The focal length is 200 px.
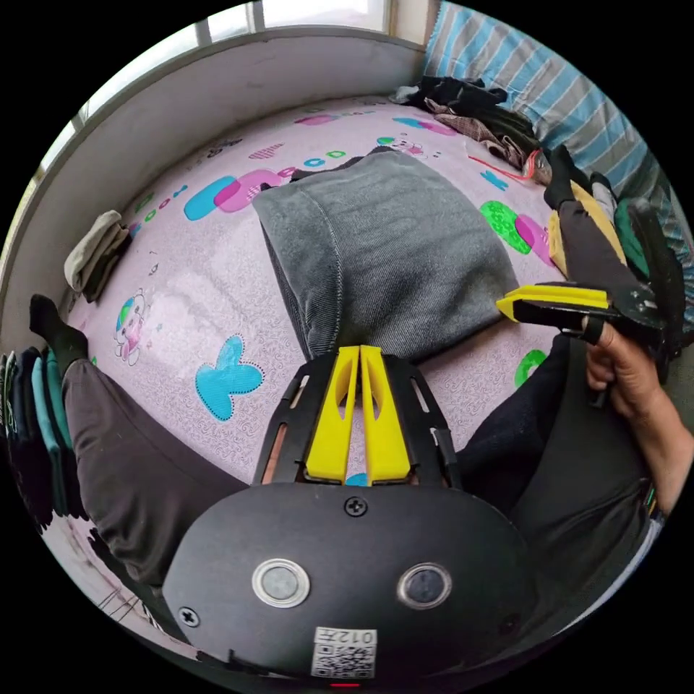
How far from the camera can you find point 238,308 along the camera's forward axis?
22.5 cm

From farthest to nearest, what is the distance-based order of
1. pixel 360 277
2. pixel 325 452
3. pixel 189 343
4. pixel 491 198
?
1. pixel 491 198
2. pixel 189 343
3. pixel 360 277
4. pixel 325 452

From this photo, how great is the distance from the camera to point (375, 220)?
0.614 feet

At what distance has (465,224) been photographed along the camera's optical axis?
18.5 cm

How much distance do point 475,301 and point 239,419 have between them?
28.3 centimetres

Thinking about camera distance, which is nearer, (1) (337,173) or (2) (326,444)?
(2) (326,444)

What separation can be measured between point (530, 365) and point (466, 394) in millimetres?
120

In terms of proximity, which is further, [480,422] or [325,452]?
[480,422]

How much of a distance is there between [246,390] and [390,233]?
0.22 m

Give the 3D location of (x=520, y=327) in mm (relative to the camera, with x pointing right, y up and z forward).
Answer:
(238, 35, 221)

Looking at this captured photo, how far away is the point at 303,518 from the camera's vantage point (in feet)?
0.14

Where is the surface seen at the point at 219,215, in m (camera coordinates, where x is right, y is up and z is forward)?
(-0.229, 0.242, 0.266)

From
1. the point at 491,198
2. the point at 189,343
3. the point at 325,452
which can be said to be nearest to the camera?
the point at 325,452

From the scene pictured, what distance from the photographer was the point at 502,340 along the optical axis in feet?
0.71

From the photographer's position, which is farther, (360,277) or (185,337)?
(185,337)

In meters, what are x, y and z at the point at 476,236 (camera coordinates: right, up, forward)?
(0.145, 0.131, 0.182)

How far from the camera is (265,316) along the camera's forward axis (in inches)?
8.77

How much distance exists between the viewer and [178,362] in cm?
20.9

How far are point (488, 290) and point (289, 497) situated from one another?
0.25 metres

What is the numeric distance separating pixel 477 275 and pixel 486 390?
0.426 feet

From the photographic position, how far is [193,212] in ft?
0.90

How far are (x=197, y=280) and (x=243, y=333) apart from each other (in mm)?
127

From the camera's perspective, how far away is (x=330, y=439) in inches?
2.82
